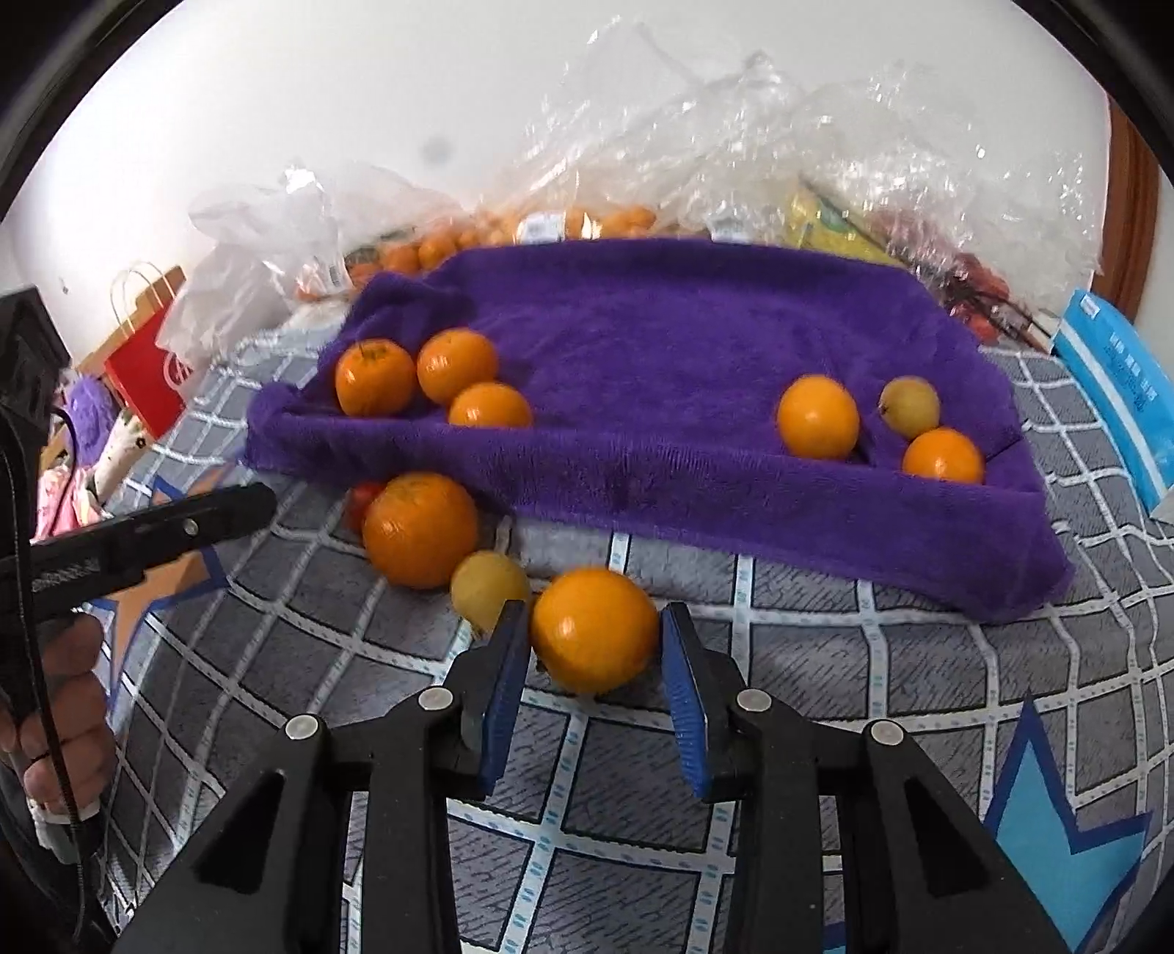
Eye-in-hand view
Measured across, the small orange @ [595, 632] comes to 31 mm.
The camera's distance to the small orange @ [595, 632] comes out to 103 mm.
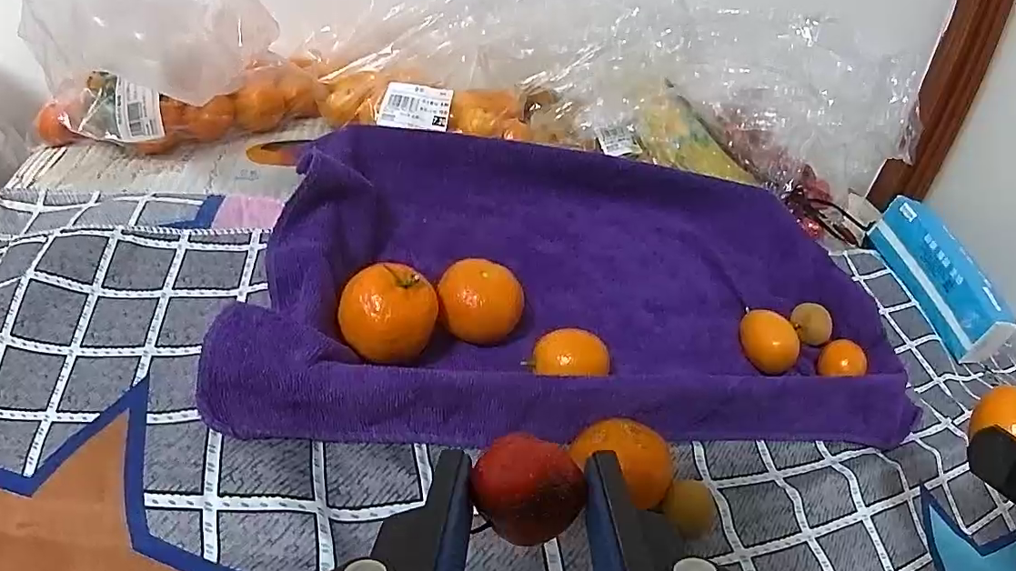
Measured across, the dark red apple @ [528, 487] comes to 22 mm.
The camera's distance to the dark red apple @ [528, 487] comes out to 110 mm.
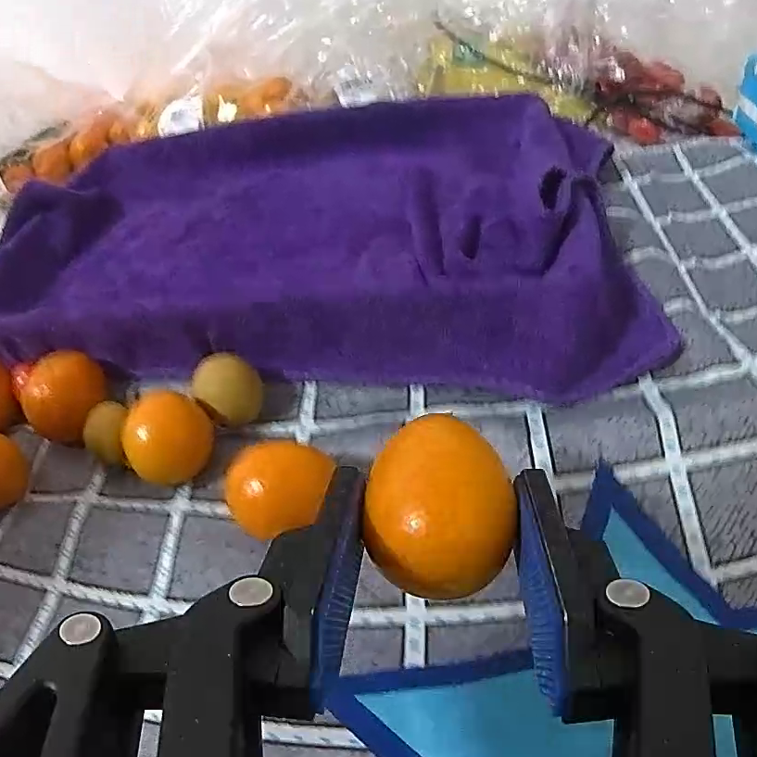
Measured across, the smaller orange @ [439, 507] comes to 29 mm.
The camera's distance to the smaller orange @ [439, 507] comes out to 102 mm.
